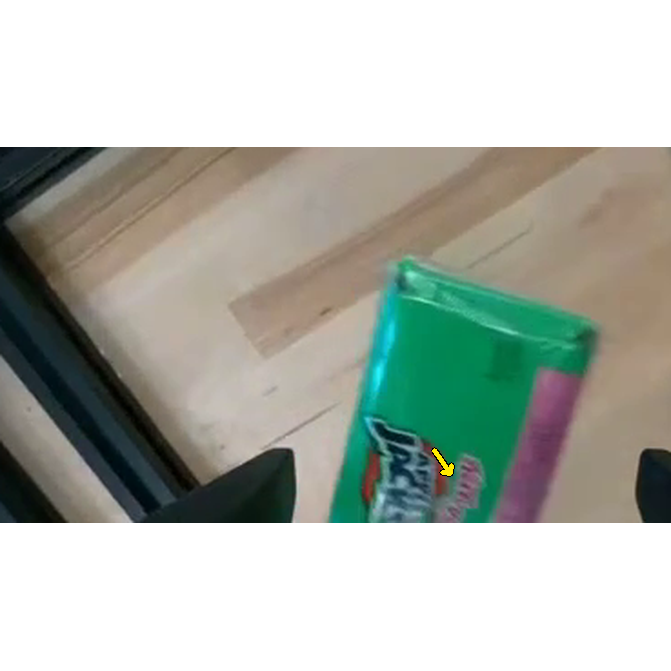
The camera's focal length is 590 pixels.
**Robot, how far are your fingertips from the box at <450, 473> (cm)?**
1

